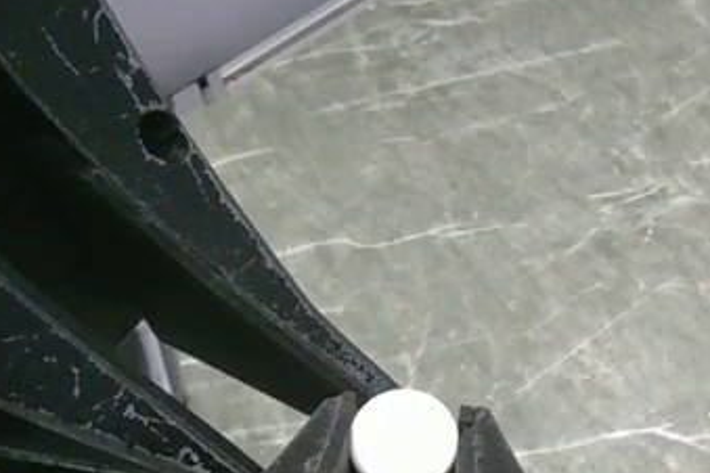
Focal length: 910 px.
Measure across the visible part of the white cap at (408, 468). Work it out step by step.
Actual size: about 1.2 cm
Endpoints: (355, 468), (453, 468)
Size in the image = 453 - 355 = 98 px
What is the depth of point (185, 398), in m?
0.514
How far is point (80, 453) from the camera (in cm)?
15.5
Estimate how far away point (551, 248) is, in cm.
48.2
